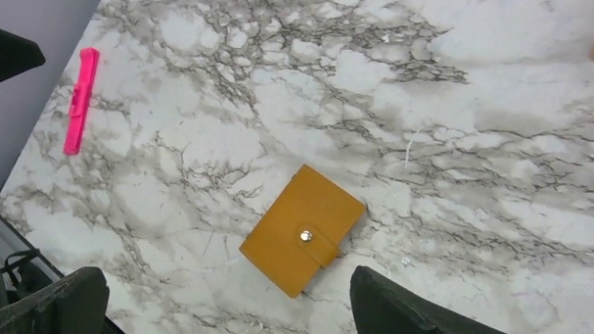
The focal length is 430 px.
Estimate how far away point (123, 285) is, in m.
0.495
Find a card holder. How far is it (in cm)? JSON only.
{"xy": [301, 242], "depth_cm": 38.1}
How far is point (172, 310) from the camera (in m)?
0.454
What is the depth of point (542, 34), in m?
0.342
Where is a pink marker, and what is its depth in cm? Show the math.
Pixel: (78, 102)
Opposite edges: (70, 155), (91, 47)
Apparent span = √((91 - 70)² + (155 - 47)²) = 110 px
Physical span ≈ 16.3 cm
Depth = focal length × physical span / apparent span = 430 × 16.3 / 110 = 63.7 cm
